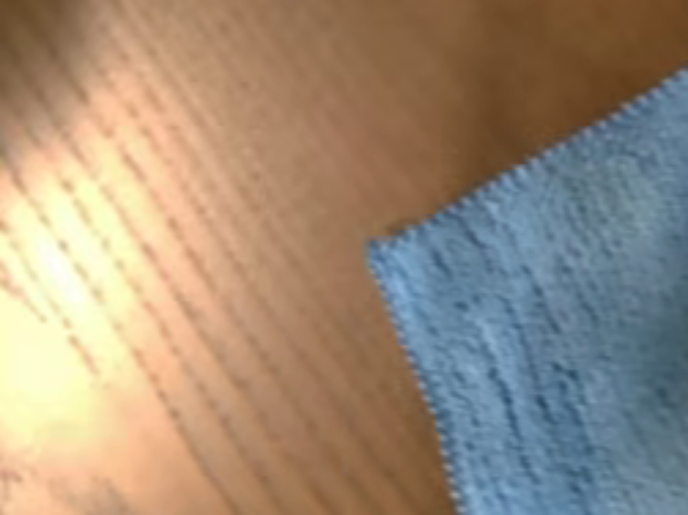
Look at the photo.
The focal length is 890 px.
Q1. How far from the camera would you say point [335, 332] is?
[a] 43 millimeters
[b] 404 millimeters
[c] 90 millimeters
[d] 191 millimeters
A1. d

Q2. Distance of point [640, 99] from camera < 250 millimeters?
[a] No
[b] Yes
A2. b

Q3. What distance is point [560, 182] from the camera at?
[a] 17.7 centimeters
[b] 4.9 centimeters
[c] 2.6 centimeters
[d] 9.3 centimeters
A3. a

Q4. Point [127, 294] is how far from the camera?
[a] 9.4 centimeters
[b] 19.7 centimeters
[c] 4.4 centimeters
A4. b

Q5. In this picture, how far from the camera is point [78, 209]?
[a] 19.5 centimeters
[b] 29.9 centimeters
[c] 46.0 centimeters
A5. a

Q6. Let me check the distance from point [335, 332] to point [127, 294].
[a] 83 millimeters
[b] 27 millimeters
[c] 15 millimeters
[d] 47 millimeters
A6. d

